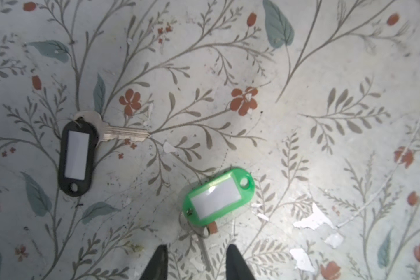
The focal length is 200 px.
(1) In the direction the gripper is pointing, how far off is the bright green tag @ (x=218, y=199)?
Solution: 3.6 centimetres along the approach axis.
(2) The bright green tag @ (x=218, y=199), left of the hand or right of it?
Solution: Right!
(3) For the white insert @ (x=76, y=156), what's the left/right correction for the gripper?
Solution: Should be 7.9 centimetres left.
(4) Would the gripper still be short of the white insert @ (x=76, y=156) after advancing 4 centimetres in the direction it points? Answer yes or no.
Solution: yes
